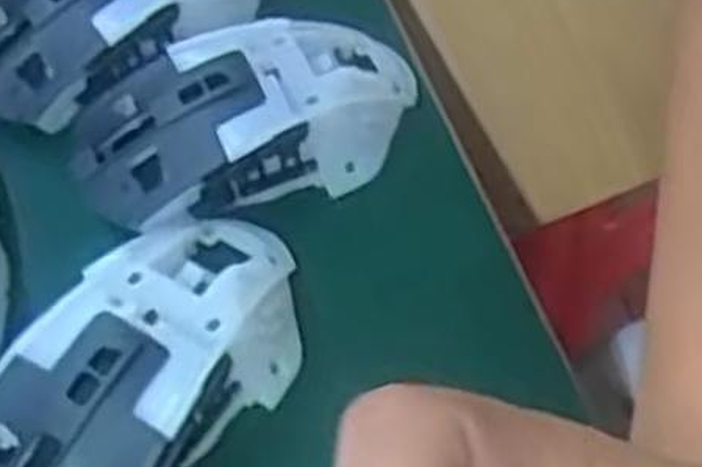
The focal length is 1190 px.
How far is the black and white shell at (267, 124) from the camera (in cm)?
40.2
